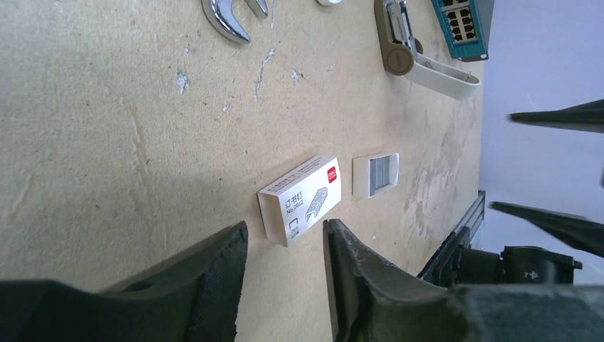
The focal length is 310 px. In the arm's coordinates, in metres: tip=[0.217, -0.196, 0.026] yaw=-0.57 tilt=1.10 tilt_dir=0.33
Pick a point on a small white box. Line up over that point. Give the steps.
Small white box: at (303, 195)
Spot straight below the gripper: (278, 223)
Error right in the picture: about 0.016 m
Error up in the picture: about 0.012 m
Picture right, in the arm's axes = (cos(yaw), sin(yaw)) = (cos(-0.57), sin(-0.57)) = (0.842, -0.540)
Picture up, in the arm's axes = (-sin(yaw), cos(yaw)) = (0.540, 0.842)
Move = error right * picture right + error up * picture up = 0.016 * (0.842, -0.540) + 0.012 * (0.540, 0.842) = (0.020, 0.001) m
Target = tip + move = (0.217, -0.196) + (0.020, 0.001) = (0.237, -0.195) m
Length of the move = sqrt(0.020^2 + 0.001^2) = 0.02002 m
Lined up already (within 0.02 m)? 0.02002 >= 0.02, so no
